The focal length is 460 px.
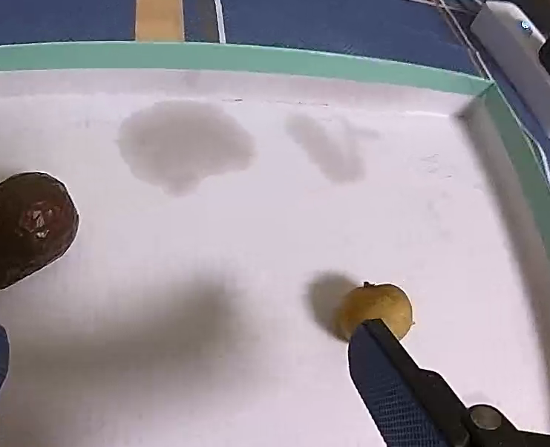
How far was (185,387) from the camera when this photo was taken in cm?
14.7

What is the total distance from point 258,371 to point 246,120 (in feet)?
0.372

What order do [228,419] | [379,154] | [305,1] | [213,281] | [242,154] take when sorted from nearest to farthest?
[228,419], [213,281], [242,154], [379,154], [305,1]

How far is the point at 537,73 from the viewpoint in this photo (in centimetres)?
28.3

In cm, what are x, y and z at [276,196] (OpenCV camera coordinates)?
(0.1, -1.1, 19.3)

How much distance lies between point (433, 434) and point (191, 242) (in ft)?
0.394

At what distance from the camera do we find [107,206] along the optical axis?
17.0 cm

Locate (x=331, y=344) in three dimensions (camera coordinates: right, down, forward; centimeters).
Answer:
(2.3, 4.6, 16.9)

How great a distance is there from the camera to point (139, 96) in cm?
19.8

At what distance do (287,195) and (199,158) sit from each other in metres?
0.041

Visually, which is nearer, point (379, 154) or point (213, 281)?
point (213, 281)

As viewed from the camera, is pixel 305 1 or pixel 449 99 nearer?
pixel 449 99

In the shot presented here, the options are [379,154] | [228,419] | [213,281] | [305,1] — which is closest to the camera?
[228,419]

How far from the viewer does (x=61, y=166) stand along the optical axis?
0.565 ft

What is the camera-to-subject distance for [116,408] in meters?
0.137

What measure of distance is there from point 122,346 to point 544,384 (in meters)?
0.195

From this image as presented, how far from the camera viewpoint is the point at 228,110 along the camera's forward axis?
0.687 ft

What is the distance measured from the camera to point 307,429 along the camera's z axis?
0.151 m

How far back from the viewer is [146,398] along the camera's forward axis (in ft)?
0.464

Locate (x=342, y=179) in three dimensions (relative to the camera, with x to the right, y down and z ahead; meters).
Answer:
(0.031, -0.020, 0.208)

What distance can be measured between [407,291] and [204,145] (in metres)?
0.109

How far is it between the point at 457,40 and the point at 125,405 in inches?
12.73

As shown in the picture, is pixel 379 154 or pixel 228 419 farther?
pixel 379 154
